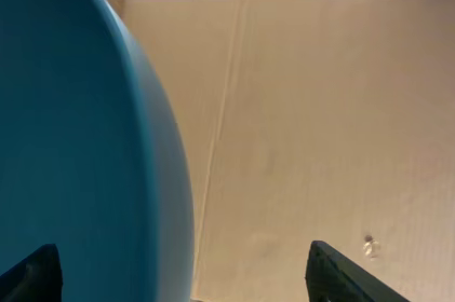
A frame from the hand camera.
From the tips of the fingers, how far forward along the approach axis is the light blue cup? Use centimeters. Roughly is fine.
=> 9 cm
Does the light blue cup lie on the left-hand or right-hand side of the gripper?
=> left
